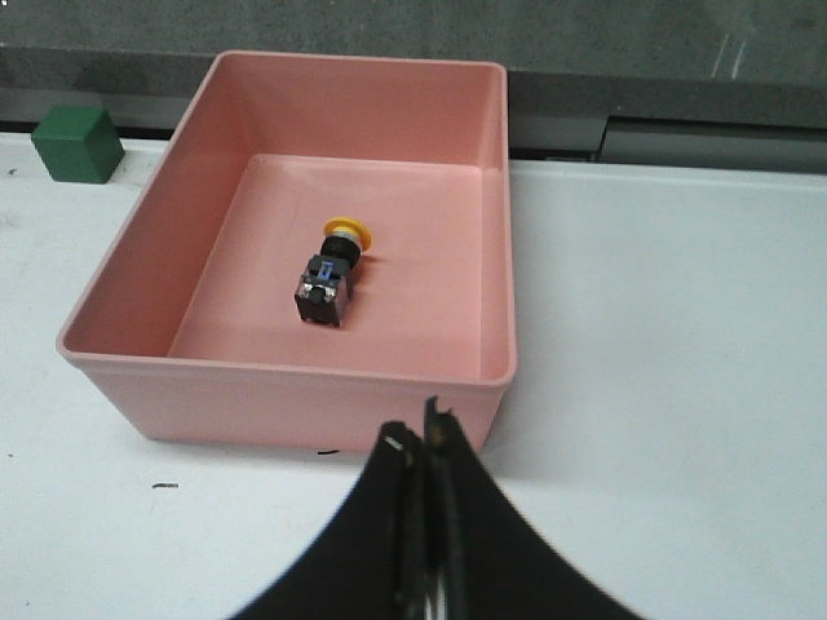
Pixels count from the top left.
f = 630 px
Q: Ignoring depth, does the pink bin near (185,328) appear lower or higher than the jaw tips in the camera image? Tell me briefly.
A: In the camera image, the pink bin near (185,328) appears higher than the jaw tips.
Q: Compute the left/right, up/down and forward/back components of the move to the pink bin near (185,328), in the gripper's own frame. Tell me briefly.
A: It's 16.6 centimeters left, 11.3 centimeters down and 32.2 centimeters forward.
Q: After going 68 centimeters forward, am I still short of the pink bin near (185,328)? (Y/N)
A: N
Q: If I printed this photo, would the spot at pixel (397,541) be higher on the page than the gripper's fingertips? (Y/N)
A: N.
